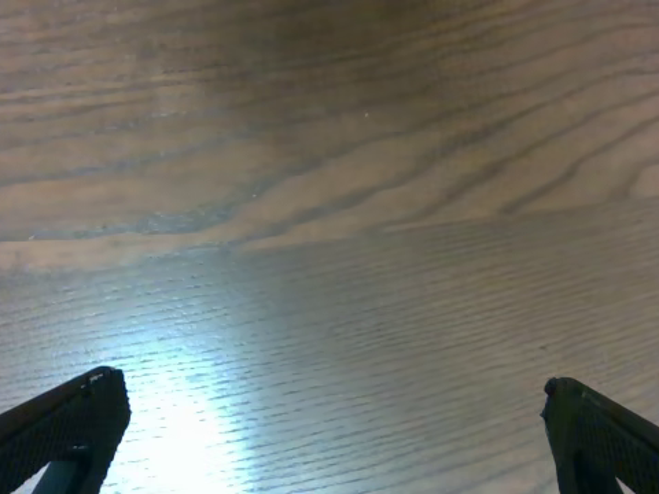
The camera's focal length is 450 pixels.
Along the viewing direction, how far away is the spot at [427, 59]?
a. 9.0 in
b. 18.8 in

a

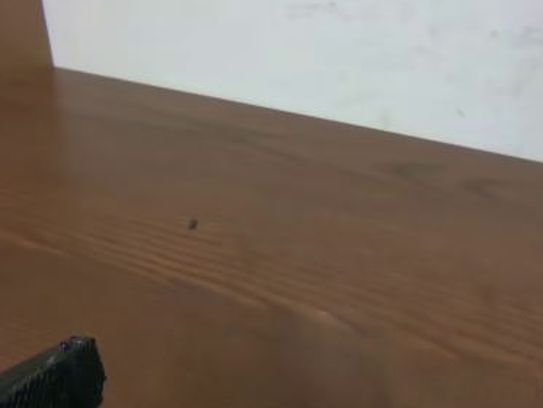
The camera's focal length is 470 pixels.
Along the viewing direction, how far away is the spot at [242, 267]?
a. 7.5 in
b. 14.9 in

b

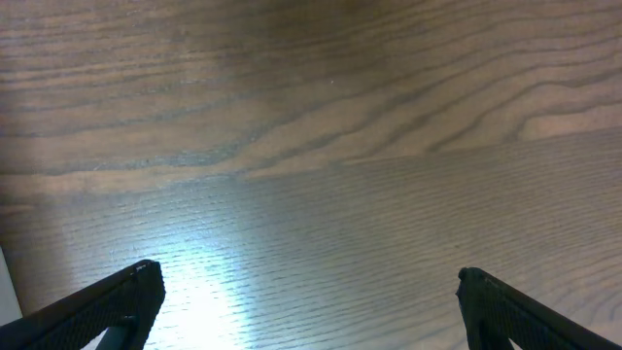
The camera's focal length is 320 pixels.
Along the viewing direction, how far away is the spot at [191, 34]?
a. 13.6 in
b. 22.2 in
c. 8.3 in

c

